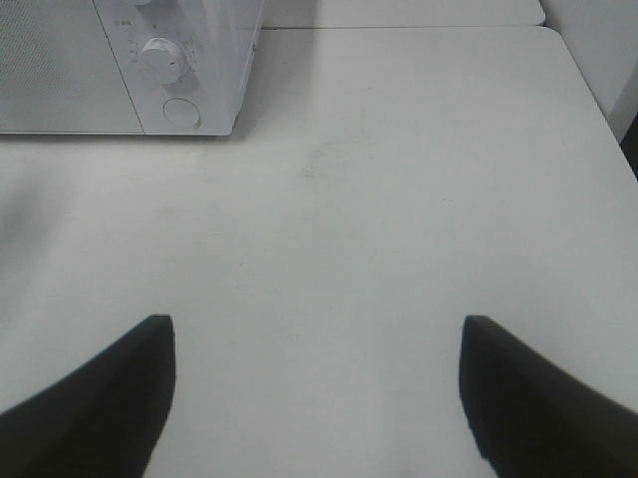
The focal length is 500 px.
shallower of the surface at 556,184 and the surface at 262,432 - the surface at 262,432
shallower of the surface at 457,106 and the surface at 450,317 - the surface at 450,317
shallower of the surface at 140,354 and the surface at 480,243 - the surface at 140,354
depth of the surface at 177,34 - 0.438 m
